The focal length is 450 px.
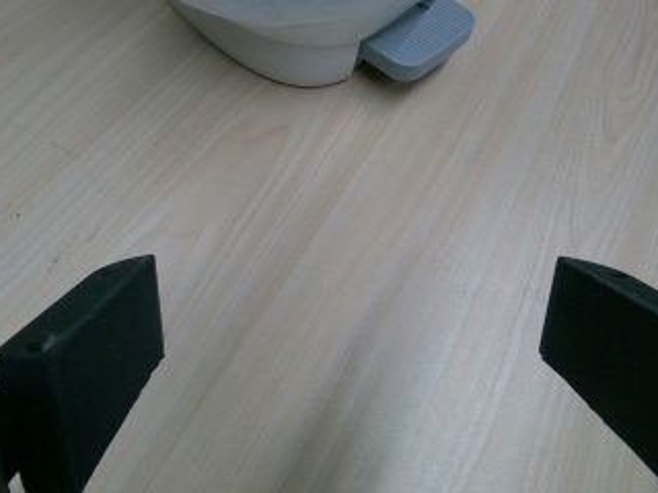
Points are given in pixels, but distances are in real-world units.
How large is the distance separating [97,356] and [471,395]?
0.547 ft

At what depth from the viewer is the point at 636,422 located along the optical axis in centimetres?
6.3

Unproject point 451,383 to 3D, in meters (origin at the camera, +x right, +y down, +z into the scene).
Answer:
(0.053, 0.060, 0.197)

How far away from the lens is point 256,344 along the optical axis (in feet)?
0.644

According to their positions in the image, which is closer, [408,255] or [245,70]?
[408,255]

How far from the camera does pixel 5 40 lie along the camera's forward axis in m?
0.260

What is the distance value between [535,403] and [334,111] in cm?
18.1

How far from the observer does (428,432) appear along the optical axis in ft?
0.615

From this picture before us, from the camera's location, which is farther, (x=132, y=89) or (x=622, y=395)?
(x=132, y=89)

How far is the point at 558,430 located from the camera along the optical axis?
0.633 feet

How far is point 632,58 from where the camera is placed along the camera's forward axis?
30.4cm

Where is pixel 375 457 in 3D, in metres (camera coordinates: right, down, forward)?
(0.019, 0.086, 0.182)

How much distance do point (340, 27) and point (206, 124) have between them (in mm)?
88

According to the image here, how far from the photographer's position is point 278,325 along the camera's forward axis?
0.201m

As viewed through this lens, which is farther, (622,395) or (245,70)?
(245,70)

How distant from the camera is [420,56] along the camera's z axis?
9.60 inches

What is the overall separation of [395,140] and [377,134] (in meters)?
0.011
